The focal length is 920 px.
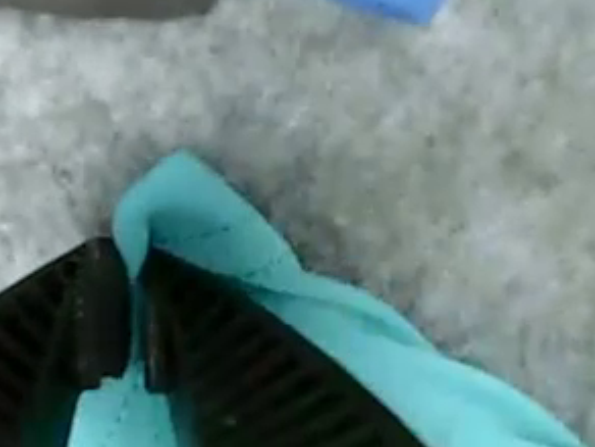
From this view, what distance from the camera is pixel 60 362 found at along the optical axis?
0.354 feet

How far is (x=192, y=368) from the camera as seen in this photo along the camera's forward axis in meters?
0.106

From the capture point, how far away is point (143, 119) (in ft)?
0.414

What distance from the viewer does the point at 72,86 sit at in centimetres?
12.2

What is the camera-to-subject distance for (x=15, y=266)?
134mm

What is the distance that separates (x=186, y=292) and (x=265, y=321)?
1.2 cm

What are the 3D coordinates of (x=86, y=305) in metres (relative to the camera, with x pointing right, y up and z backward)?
(-0.026, -0.010, -0.115)

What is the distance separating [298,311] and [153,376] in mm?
30

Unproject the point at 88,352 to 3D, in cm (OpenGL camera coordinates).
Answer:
(-2.6, -1.6, -11.5)

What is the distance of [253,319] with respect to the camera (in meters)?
0.115

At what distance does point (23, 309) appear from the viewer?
0.366 ft

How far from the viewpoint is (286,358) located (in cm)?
10.8

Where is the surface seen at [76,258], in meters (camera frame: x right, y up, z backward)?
(-0.028, -0.005, -0.119)

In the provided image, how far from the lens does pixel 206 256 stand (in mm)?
134
